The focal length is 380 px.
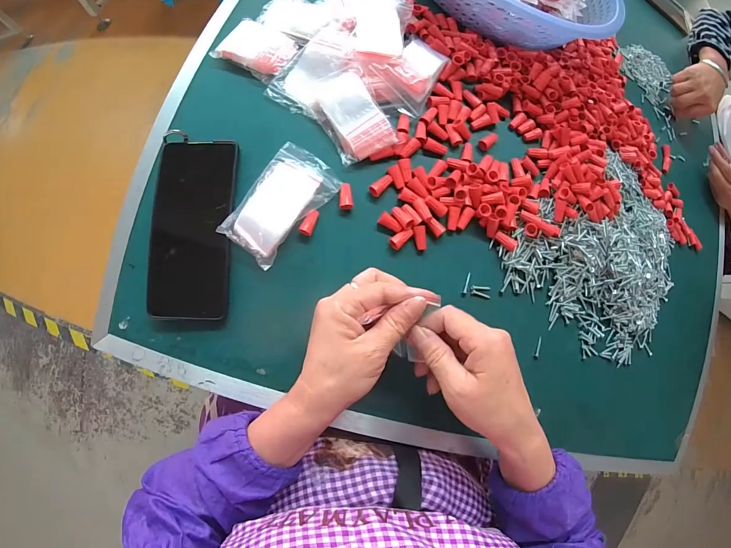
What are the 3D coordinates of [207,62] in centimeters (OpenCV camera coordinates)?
(-16.3, -22.8, 32.4)

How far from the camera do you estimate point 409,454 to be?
1.016 ft

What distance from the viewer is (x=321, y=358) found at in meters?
0.25

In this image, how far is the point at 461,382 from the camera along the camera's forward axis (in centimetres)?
24.5

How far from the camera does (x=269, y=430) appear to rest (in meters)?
0.25

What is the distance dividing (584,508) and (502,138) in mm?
375

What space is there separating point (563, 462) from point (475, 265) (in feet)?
0.66

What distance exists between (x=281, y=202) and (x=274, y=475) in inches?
8.76

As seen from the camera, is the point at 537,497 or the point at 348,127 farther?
the point at 348,127

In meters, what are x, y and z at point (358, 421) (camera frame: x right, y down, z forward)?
(-0.007, 0.135, 0.326)

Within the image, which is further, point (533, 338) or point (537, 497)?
point (533, 338)

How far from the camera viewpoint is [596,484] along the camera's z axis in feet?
3.88

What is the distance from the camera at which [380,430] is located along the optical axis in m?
0.33

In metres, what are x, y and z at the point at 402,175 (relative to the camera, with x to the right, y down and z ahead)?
(0.034, -0.090, 0.333)

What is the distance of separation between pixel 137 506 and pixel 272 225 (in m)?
0.27

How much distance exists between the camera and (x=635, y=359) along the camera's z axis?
35.9cm

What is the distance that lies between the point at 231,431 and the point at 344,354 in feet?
0.36

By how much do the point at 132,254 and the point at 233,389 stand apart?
16.1 centimetres

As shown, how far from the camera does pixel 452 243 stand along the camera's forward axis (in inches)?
13.50

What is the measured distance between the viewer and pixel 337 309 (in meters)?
0.26
